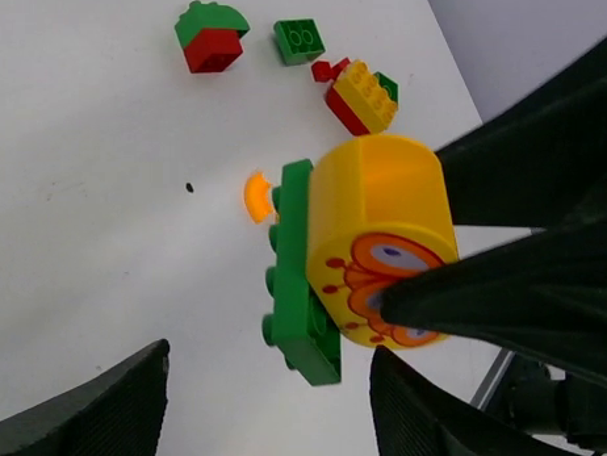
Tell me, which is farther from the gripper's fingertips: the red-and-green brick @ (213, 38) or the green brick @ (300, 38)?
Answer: the green brick
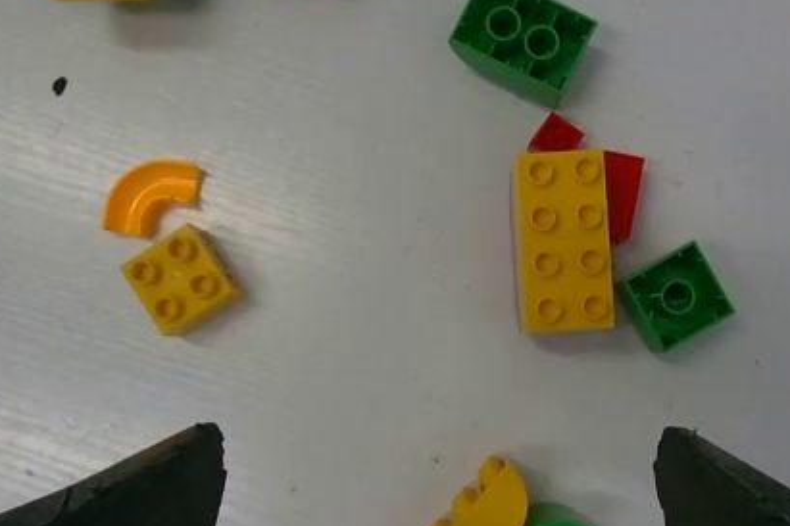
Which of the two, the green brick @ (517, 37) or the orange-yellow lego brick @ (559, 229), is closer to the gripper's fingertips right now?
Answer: the orange-yellow lego brick
